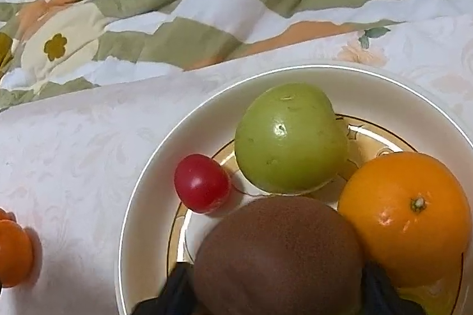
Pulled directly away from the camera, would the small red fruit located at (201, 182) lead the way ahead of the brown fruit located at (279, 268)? Yes.
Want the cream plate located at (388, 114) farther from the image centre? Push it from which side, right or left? Left.
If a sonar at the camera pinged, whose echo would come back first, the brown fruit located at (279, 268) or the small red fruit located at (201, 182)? The brown fruit.
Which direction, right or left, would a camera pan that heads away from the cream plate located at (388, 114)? Left.
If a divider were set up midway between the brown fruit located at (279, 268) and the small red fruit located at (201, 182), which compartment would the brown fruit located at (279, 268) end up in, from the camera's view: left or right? Right.
